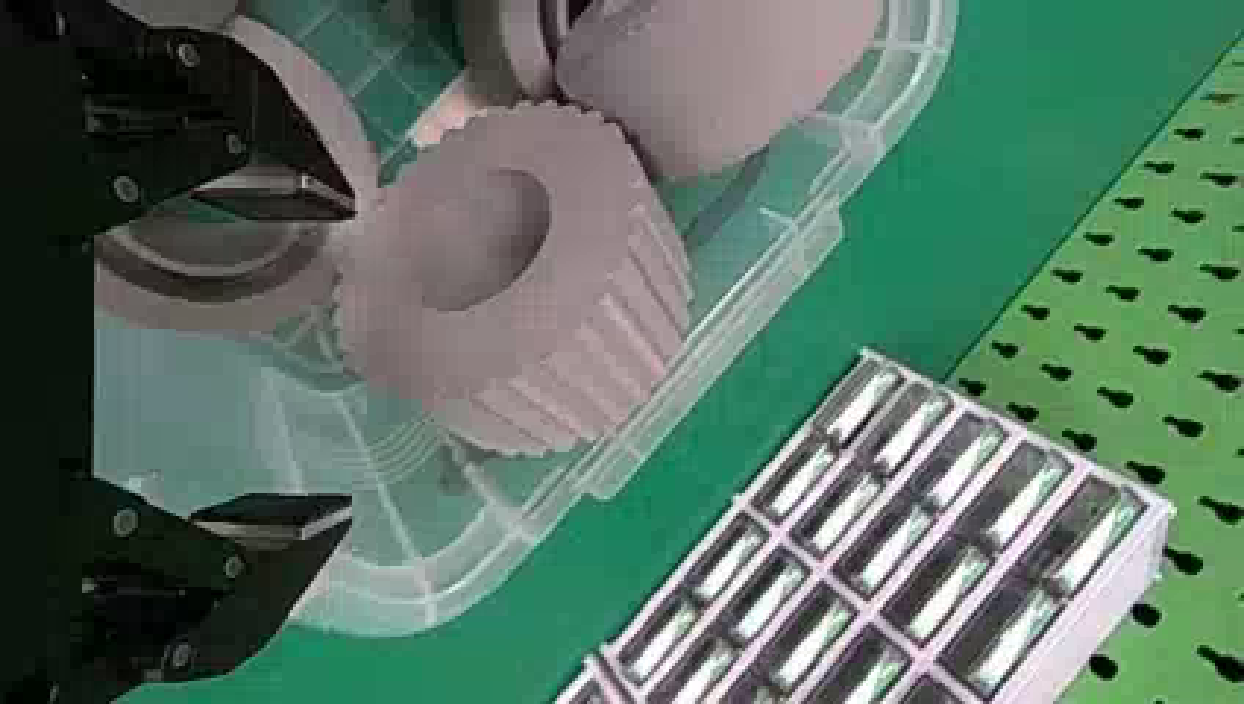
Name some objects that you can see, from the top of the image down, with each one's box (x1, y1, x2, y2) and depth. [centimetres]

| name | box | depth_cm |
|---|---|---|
| gray round plastic part | [555, 0, 883, 179] | 17.2 |
| clear plastic bin | [97, 0, 956, 637] | 17.7 |
| gray round plastic part | [458, 0, 555, 103] | 21.6 |
| gray round plastic part | [94, 18, 378, 337] | 20.0 |
| green perforated board | [956, 41, 1244, 704] | 56.1 |
| gray round plastic part | [337, 103, 692, 455] | 17.5 |

